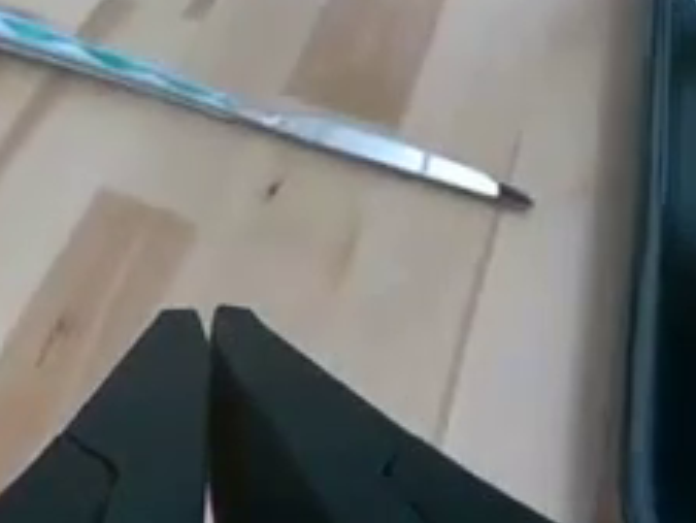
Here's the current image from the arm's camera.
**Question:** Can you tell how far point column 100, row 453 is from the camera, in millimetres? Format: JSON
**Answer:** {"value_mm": 70}

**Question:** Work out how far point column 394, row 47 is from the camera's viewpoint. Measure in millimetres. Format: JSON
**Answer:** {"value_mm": 423}

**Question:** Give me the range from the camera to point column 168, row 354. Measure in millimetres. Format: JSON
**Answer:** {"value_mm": 92}

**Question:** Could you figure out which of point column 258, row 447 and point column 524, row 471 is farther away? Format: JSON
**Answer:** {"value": "point column 524, row 471"}

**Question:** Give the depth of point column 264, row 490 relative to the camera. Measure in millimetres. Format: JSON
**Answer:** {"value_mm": 82}

